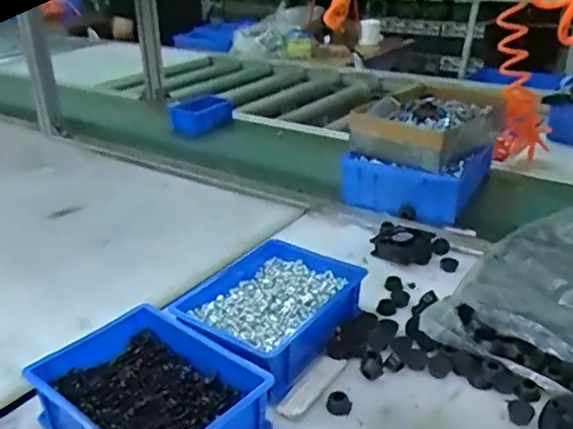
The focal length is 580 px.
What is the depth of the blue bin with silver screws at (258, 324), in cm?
67.4
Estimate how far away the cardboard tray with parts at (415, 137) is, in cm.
101.7
